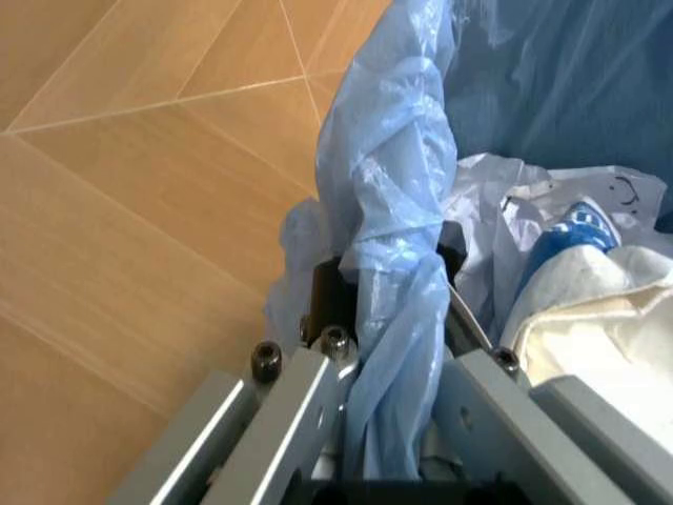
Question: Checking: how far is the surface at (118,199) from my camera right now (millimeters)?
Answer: About 446 mm from the camera.

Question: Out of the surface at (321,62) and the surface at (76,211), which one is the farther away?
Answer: The farther one is the surface at (321,62).

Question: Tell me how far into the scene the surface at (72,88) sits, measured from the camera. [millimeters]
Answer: The depth is 474 mm.

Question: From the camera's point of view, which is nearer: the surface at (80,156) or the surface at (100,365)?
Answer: The closer one is the surface at (100,365).

